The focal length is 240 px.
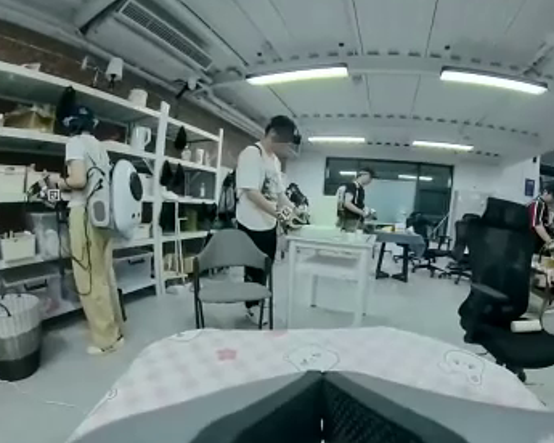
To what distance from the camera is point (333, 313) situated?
7.035 feet

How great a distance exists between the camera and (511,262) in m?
1.00

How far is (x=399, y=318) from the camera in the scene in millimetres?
2018

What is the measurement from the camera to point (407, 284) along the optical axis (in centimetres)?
308.1

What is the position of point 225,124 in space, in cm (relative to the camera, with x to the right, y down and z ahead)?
(-96.9, -180.0, 444.2)

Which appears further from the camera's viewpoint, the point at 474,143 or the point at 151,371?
the point at 474,143

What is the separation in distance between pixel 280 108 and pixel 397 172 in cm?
281.4

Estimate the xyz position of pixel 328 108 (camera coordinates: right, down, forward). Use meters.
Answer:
(0.872, -2.061, 4.163)

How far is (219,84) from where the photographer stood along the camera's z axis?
3214 millimetres

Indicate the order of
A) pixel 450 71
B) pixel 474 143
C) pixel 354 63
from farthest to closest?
pixel 474 143, pixel 354 63, pixel 450 71

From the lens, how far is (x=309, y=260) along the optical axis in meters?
1.82

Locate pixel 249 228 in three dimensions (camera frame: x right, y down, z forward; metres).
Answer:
(-0.203, 0.051, 1.810)

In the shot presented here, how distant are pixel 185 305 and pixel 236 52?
294.0 centimetres

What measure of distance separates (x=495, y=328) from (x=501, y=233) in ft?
1.89

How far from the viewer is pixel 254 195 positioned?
5.621ft

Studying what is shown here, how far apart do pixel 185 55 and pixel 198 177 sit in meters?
1.61

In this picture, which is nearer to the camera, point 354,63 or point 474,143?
point 354,63

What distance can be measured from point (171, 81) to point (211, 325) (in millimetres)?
3148

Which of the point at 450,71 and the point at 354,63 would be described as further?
the point at 354,63

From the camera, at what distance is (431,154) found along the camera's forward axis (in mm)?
4707

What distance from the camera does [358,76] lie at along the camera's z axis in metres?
2.97

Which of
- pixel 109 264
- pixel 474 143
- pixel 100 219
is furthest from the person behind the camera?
pixel 474 143

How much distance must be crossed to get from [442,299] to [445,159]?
11.844 ft
